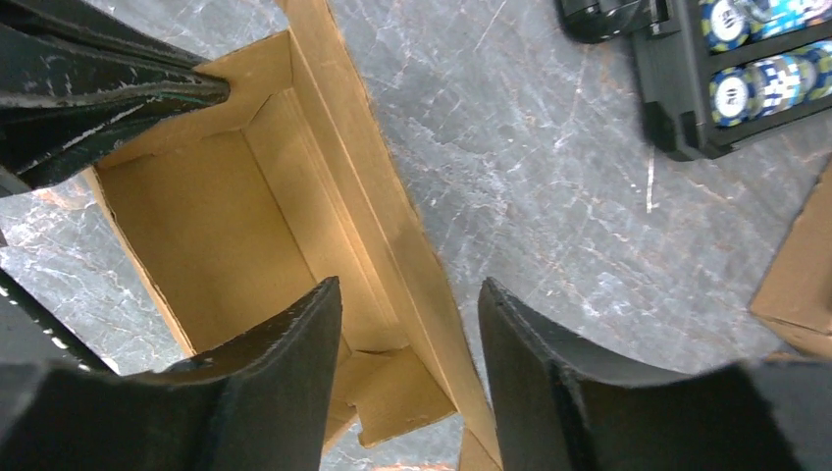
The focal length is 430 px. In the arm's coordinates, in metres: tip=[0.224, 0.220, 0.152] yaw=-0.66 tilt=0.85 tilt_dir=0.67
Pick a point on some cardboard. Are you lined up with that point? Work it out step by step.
Cardboard: at (793, 301)
Where the gripper would land if it went straight down: (396, 275)
Error right in the image: about 0.370 m
Error up in the image: about -0.054 m
Image right, in the arm's axes = (cos(yaw), sin(yaw)) = (cos(-0.66), sin(-0.66)) = (0.790, -0.613)
Image up, in the arm's axes = (-sin(yaw), cos(yaw)) = (0.613, 0.790)
Move = error right * image right + error up * image up = 0.370 * (0.790, -0.613) + (-0.054) * (0.613, 0.790) = (0.259, -0.269) m
New position = tip + move = (0.224, 0.220) + (0.259, -0.269) = (0.483, -0.049) m
Length of the move = sqrt(0.259^2 + (-0.269)^2) = 0.373 m
Lined up (within 0.02 m)? 0.373 >= 0.02, so no
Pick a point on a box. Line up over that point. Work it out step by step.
Box: at (252, 196)
Where the gripper would land if it went straight down: (396, 275)
Error right in the image: about -0.064 m
Error up in the image: about 0.034 m
Image right, in the arm's axes = (cos(yaw), sin(yaw)) = (cos(-0.66), sin(-0.66)) = (0.790, -0.613)
Image up, in the arm's axes = (-sin(yaw), cos(yaw)) = (0.613, 0.790)
Move = error right * image right + error up * image up = -0.064 * (0.790, -0.613) + 0.034 * (0.613, 0.790) = (-0.030, 0.066) m
New position = tip + move = (0.224, 0.220) + (-0.030, 0.066) = (0.194, 0.286) m
Length of the move = sqrt((-0.030)^2 + 0.066^2) = 0.072 m
Lined up before the move (within 0.02 m)? 0.072 >= 0.02, so no
